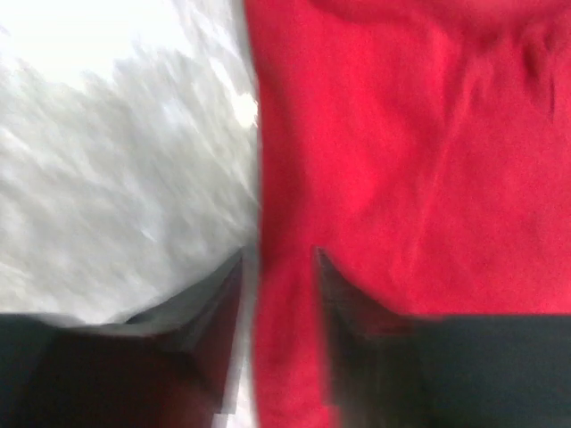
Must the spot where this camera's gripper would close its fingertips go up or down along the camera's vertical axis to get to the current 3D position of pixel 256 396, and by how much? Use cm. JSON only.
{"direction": "down", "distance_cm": 7.9}

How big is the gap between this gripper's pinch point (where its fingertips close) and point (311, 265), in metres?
0.03

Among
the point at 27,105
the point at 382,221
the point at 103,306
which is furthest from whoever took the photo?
the point at 382,221

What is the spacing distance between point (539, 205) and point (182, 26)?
209 millimetres

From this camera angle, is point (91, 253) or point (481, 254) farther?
point (481, 254)

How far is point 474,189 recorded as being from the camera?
18.5 centimetres

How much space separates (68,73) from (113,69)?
0.052 ft

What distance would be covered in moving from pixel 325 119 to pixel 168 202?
0.08 meters

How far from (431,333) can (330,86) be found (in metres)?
0.14

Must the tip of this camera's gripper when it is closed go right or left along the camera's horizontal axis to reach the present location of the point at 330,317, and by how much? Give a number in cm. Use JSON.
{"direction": "right", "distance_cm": 1.8}

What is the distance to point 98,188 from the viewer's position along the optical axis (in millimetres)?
142

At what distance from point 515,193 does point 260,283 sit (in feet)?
0.49

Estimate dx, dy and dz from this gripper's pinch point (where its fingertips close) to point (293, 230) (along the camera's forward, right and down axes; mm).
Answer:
(14, 5, -10)

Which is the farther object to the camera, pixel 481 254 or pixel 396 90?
pixel 481 254

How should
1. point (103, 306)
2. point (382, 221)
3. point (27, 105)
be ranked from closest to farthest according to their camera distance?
1. point (27, 105)
2. point (103, 306)
3. point (382, 221)

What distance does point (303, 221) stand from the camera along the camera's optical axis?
6.43 inches

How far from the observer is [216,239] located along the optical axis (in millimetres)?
161

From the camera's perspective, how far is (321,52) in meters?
0.15

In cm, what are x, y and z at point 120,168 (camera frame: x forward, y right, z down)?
(14.2, -7.0, -1.8)

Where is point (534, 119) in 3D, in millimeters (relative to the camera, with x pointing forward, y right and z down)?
(188, 131, -50)

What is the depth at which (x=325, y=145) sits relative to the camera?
0.16m

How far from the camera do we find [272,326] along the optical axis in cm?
17.4

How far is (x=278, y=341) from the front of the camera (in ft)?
0.58

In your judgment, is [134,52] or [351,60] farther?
[351,60]

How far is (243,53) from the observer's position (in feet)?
0.47

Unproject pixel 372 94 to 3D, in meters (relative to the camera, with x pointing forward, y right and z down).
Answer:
(0.162, 0.037, -0.054)

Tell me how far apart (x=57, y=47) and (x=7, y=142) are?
4.0 cm
